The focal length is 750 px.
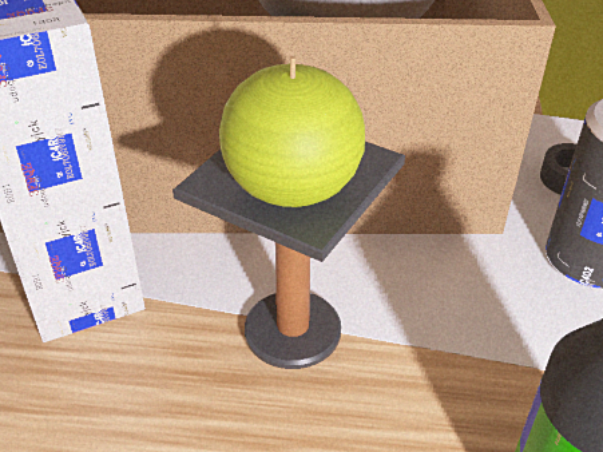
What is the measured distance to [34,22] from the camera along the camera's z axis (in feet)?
1.200

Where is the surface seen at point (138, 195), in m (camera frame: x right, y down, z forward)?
(-0.114, -0.021, 0.535)

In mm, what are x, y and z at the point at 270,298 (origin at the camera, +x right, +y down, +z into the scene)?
(-20, 48, 501)

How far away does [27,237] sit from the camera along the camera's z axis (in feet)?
1.401

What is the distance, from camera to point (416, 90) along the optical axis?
1.564ft

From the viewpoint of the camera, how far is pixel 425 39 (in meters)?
0.453

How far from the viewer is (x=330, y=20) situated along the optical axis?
448mm

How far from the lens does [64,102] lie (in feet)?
1.265

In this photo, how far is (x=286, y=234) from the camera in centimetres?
36.4

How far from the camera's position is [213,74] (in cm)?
46.9

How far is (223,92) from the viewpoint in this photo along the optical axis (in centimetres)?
47.8

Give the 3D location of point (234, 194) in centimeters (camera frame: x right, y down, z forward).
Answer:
(-3.4, -1.6, 38.6)
